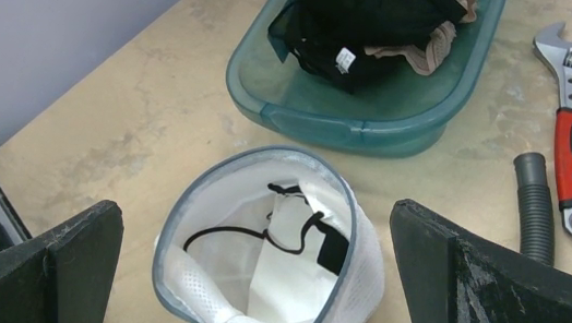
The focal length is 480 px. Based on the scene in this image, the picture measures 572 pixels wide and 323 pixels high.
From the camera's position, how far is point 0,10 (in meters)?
0.638

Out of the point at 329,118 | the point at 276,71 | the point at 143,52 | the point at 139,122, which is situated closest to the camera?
the point at 329,118

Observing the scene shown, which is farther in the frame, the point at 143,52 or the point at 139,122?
the point at 143,52

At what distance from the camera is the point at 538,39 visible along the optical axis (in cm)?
50.5

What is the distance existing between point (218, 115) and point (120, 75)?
20.7cm

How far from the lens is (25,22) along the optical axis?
669 mm

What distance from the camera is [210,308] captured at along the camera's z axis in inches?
13.69

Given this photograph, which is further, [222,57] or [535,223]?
[222,57]

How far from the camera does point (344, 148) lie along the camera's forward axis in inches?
19.91

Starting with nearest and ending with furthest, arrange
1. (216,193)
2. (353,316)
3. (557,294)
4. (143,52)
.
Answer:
(557,294), (353,316), (216,193), (143,52)

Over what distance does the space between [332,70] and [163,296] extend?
10.57 inches

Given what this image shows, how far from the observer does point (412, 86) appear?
20.79 inches

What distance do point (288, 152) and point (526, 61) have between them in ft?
1.053

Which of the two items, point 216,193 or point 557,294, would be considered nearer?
point 557,294

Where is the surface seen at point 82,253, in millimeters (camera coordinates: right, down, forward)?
(-50, 23, 113)

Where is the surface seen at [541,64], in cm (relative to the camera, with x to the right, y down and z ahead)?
(26.5, -10.0, 50.3)

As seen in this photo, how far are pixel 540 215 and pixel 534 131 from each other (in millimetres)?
105

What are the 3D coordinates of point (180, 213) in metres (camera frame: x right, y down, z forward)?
(-0.078, 0.038, 0.346)

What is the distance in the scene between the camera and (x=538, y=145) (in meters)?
0.449

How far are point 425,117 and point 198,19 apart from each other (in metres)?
0.455

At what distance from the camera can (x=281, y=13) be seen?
1.818 ft

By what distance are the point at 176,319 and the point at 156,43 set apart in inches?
17.52

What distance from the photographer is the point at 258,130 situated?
0.555m
